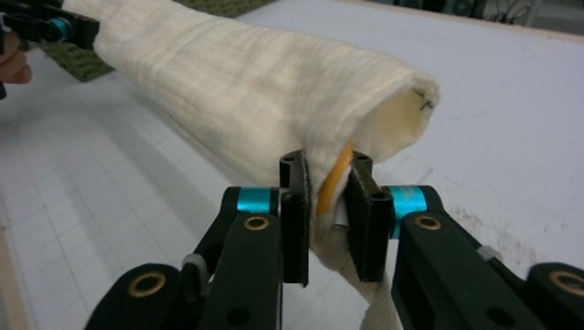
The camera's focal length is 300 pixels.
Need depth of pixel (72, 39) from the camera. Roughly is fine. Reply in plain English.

Looks like 240 millimeters.

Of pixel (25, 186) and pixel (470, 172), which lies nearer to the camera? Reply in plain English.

Pixel (470, 172) is the nearer one.

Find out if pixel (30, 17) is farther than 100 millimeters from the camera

Yep.

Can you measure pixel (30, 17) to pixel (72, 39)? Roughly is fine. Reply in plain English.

About 27 millimeters, straight-line.

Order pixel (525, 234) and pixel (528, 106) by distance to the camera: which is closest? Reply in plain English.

Pixel (525, 234) sits closer.

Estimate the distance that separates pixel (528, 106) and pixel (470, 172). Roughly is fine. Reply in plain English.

Somewhere around 101 millimeters.

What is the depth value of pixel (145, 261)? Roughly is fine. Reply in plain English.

About 182 millimeters from the camera.

